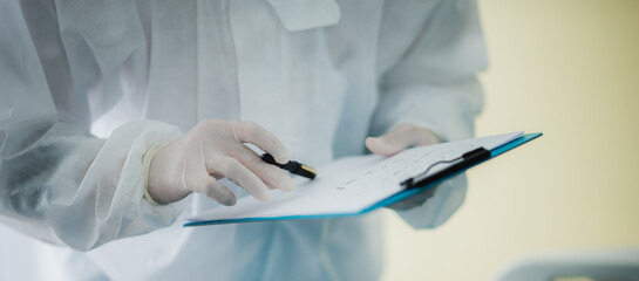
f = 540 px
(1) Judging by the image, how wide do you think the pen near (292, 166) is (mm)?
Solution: Around 13 mm across.
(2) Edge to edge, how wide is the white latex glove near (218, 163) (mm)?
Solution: The white latex glove near (218, 163): about 90 mm.
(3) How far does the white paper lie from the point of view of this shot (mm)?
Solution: Around 549 mm.
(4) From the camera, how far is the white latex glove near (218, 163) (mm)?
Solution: About 565 mm.
